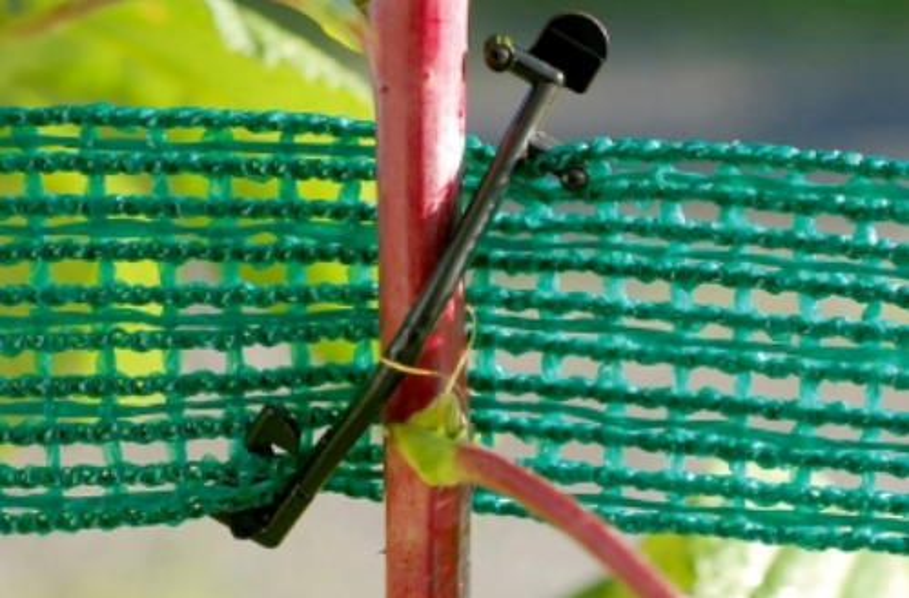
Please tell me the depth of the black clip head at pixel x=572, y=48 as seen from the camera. About 0.214 metres.
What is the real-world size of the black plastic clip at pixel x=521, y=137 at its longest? About 0.064 metres.
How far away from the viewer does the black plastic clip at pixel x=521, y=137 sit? About 0.213 metres.
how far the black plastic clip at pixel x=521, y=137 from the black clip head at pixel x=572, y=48 About 0.011 metres.
